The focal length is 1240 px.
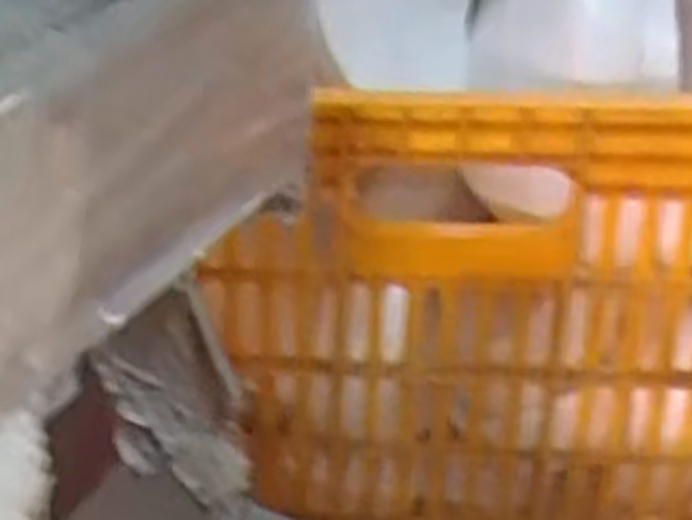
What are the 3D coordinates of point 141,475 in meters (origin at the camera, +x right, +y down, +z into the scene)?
(-0.102, 0.107, 0.610)

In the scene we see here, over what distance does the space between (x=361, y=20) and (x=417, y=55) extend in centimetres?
5.8

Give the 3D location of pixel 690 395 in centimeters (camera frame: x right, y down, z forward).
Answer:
(19.0, 7.5, 70.8)

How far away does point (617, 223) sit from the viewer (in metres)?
0.652

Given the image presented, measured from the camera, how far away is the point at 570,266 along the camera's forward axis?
2.194ft

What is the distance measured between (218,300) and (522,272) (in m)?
0.170

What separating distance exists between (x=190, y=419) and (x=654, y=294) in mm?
267

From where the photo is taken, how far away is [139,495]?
612 millimetres

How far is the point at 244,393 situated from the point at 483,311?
15.9 centimetres

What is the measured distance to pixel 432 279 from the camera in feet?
2.206

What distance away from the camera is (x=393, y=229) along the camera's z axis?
64.8 cm

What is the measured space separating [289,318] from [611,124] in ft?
0.685

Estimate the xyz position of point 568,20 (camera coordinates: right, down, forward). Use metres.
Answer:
(0.138, -0.149, 0.781)

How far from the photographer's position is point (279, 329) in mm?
717

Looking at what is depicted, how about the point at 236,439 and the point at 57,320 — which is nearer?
the point at 57,320

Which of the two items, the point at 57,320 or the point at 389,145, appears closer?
the point at 57,320

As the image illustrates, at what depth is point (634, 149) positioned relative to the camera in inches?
24.86

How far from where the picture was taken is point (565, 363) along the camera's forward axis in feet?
2.407

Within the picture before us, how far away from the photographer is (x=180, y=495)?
0.609 metres

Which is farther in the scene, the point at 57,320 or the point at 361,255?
the point at 361,255
